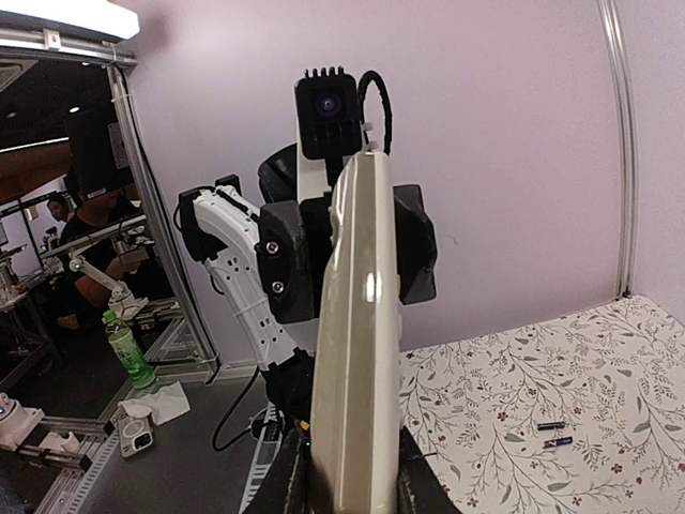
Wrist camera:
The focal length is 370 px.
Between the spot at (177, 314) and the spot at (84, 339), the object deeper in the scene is the spot at (84, 339).
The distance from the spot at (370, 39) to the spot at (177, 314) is 103.7cm.
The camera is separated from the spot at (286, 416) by 57.9cm.
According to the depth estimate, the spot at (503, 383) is 57.6cm from the camera.
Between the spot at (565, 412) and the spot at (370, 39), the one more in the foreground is the spot at (565, 412).
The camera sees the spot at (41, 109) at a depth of 315.8cm.
